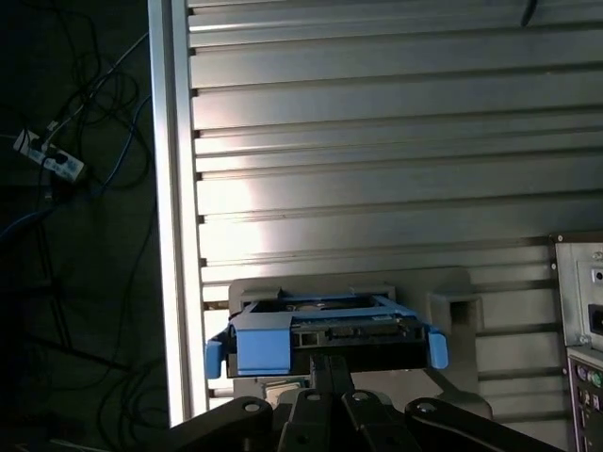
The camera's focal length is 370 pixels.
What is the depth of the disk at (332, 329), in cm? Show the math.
Real size: about 11.0 cm
Endpoints: (213, 336), (429, 325)
Size in pixels = sqrt((429 - 213)^2 + (336 - 325)^2) = 216 px
Distance = focal length * real size / size in pixels = 370 * 11.0 / 216 = 18.8 cm
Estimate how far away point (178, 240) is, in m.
0.347
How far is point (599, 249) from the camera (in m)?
0.300
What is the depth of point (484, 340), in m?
0.338
